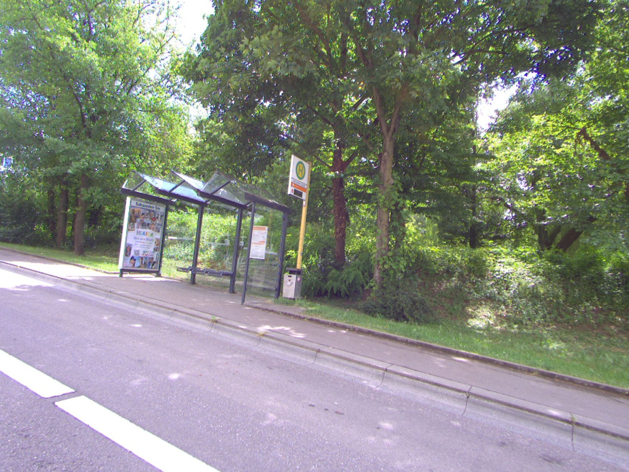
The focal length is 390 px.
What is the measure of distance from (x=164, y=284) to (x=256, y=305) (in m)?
3.40

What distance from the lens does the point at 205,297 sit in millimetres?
9132

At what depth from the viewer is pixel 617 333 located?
366 inches

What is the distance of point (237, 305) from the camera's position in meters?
8.60

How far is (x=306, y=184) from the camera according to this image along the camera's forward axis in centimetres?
976

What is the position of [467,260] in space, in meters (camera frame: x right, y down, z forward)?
(5.31, 0.83, 13.60)

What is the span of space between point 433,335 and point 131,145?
13.4 meters

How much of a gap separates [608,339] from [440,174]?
5.82m

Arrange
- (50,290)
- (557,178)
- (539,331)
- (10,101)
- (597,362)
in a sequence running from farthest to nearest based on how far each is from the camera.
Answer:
(10,101) → (557,178) → (539,331) → (50,290) → (597,362)

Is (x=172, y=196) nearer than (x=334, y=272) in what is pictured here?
Yes

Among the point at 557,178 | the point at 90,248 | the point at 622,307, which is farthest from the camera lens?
the point at 90,248

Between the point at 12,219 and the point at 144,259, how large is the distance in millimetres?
11127

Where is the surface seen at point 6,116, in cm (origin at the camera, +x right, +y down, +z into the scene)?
(-983, -366, 1225)

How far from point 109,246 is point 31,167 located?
6.16m

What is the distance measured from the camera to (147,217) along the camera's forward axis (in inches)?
452

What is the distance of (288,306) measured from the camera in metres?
8.81

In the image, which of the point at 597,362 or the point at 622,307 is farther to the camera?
the point at 622,307

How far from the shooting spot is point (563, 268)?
1243 cm

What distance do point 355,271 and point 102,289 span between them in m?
6.56

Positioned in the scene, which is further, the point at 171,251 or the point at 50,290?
the point at 171,251

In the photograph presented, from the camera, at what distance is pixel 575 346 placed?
864 centimetres

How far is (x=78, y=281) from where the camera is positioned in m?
8.80

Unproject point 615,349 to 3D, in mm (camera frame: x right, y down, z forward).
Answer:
(6565, 2379, 8593)
